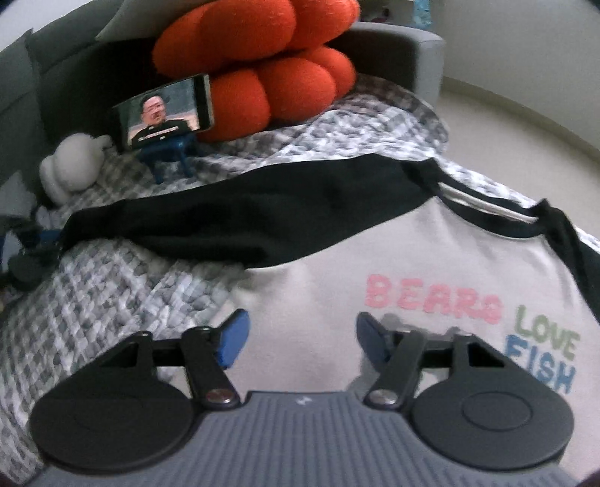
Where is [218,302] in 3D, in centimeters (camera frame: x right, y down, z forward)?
(-6.4, 4.2, 20.5)

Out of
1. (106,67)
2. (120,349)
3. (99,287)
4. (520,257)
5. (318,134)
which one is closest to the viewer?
(120,349)

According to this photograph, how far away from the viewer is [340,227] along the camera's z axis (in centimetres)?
22.4

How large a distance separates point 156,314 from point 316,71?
383 millimetres

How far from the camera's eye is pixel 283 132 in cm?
36.7

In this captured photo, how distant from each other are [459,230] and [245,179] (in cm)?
21.6

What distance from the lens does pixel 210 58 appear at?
31.6 cm

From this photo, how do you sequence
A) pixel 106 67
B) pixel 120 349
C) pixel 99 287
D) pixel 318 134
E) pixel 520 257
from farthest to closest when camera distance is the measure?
1. pixel 106 67
2. pixel 318 134
3. pixel 99 287
4. pixel 520 257
5. pixel 120 349

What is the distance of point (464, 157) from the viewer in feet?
3.341

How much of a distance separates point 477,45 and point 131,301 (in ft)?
6.896

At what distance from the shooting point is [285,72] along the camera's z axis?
0.351 m

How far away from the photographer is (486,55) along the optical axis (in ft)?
3.835

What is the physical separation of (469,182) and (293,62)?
304 millimetres

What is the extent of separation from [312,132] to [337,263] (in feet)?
0.722

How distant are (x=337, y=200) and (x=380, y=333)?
166 mm

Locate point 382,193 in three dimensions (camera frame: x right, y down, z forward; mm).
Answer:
(74, -49, 243)

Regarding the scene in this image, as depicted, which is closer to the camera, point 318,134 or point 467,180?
point 467,180

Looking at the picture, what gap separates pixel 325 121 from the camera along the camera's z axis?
0.366m

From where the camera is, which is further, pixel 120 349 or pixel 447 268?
pixel 447 268

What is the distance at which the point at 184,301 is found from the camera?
211 millimetres

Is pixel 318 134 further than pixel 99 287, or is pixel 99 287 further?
pixel 318 134

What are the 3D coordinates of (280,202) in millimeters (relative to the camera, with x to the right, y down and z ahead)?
(-19, -41, 249)

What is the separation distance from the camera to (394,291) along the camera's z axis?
0.633 feet
